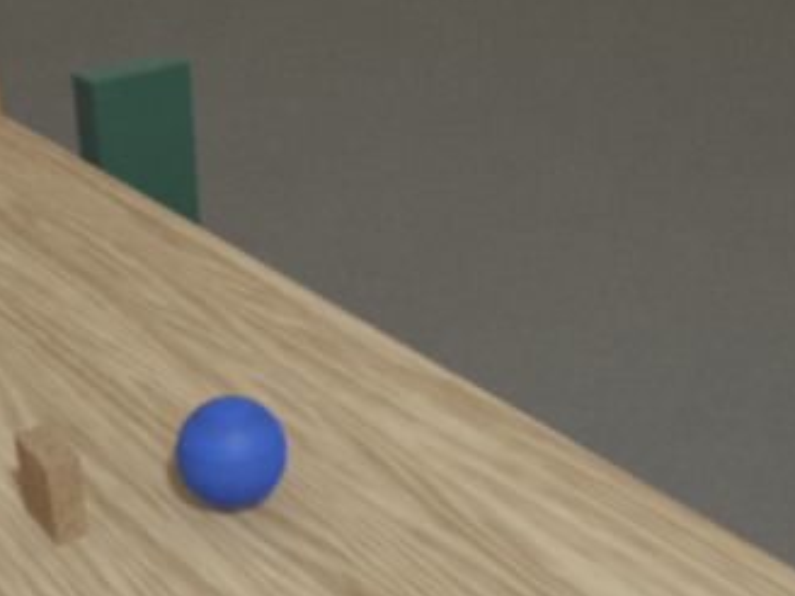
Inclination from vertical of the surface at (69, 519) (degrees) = 0
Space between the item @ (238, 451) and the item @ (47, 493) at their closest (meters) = 0.06
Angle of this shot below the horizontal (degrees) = 27
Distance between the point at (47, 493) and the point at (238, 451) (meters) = 0.11
